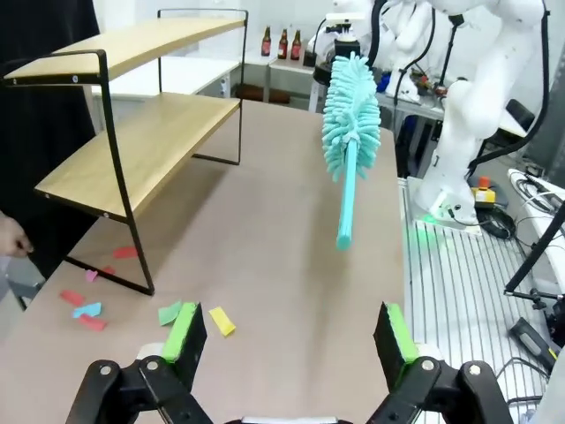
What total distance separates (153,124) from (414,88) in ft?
5.80

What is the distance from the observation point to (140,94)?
1.09 m

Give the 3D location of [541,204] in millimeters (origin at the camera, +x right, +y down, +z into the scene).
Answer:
(895, -45, 874)

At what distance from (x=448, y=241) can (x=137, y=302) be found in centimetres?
81.4

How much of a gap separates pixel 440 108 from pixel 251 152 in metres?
1.61

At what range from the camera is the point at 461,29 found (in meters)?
2.67

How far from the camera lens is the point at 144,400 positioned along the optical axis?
90 mm

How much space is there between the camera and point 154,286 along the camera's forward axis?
18.70 inches

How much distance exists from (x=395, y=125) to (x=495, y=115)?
4.525 feet

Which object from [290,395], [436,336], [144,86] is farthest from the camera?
[144,86]

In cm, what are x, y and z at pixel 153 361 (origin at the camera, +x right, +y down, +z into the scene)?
(-4.5, 4.9, 9.5)

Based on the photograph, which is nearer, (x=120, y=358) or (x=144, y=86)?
(x=120, y=358)

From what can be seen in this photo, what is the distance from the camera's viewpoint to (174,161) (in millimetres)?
458

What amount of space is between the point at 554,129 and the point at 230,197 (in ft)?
12.96

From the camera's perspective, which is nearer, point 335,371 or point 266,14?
point 335,371

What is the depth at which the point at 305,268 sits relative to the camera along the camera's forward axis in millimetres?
542

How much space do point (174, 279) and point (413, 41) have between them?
70.20 inches

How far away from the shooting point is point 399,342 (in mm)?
110

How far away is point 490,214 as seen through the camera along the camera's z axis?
95.5cm

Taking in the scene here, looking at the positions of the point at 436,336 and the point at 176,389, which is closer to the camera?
the point at 176,389

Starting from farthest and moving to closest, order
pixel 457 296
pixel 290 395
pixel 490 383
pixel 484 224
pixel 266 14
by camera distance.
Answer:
pixel 266 14 > pixel 484 224 > pixel 457 296 > pixel 290 395 > pixel 490 383

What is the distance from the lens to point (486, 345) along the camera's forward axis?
0.59 m

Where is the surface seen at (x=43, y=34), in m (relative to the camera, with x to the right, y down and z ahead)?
(-0.478, -0.360, 0.419)
